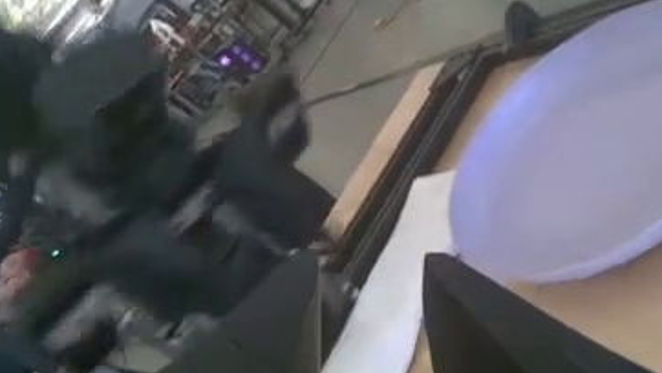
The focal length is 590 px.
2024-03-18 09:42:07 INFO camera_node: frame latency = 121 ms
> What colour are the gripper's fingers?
Dark grey or black.
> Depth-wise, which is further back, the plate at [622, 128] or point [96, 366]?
The plate at [622, 128]
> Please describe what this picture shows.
A wrist camera looks past two dark gripper fingers at a tabletop holding a round, pale dish and a strip of white material, with blurred dark machinery to the left and a cluttered floor area behind.
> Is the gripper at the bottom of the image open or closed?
The gripper is open.
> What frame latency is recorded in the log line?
The recorded frame latency is 121 ms.
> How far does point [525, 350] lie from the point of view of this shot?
Roughly 70 mm
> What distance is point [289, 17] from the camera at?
Roughly 4280 mm
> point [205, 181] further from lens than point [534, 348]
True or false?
True
